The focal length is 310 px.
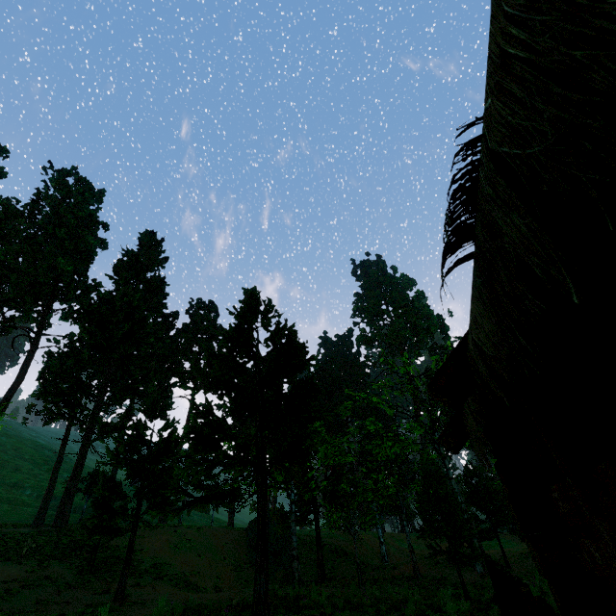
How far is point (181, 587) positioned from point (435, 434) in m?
17.9

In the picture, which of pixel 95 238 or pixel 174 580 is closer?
pixel 174 580

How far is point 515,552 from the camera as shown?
1074 inches

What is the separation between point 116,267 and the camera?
120ft

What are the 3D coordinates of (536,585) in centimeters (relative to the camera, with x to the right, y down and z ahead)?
(600, 728, 808)

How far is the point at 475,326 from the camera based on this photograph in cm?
202

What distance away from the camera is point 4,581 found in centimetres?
1402

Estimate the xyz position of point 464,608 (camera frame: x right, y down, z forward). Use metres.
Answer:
(3.66, 7.03, 7.20)

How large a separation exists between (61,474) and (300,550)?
148ft

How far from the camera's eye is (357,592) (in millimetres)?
7828

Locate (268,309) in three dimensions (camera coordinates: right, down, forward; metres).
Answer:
(-1.49, 0.05, 11.50)

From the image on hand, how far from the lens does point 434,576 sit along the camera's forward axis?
18.1 m

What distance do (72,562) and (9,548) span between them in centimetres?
398

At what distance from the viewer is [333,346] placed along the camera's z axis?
69.7 meters

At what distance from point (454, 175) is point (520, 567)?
2935 centimetres

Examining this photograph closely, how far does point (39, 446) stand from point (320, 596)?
79138 millimetres

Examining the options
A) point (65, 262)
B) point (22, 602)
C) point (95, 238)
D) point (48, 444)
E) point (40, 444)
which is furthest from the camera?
point (48, 444)

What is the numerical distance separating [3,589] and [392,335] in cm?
5067

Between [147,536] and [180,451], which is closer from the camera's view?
[180,451]

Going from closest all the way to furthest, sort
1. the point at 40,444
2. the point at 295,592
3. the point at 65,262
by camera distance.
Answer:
the point at 295,592 → the point at 65,262 → the point at 40,444

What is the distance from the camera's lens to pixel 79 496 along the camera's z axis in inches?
1604

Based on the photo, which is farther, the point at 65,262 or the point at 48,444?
the point at 48,444

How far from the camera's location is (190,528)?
942 inches
